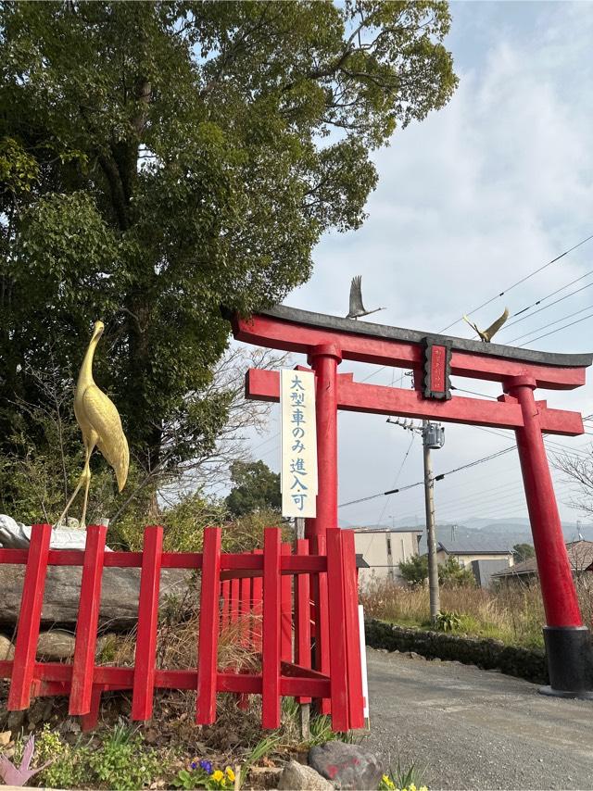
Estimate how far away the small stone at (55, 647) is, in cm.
350.4
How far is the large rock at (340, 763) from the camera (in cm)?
282.6
